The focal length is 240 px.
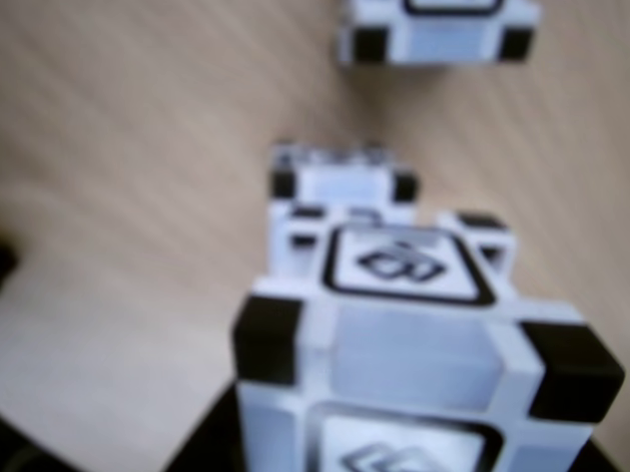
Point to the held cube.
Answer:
[415,365]

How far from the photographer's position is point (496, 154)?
5.58 inches

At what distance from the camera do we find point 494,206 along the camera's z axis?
153 mm

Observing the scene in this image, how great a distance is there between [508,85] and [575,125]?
4.4 cm

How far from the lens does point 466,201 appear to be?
6.03 inches

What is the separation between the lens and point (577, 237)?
15.7 centimetres

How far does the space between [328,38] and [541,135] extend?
0.413 feet

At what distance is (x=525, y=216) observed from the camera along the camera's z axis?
0.505 feet

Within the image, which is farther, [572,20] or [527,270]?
[527,270]

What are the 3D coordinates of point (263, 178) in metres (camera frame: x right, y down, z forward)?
(-0.034, -0.037, 0.157)

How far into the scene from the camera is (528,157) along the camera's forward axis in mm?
141

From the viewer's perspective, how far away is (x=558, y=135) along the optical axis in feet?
0.445

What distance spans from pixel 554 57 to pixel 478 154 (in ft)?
0.177

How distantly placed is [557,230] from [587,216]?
17 mm

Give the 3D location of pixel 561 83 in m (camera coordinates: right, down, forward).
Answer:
(0.126, -0.078, 0.126)

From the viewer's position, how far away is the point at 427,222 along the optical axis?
160 millimetres
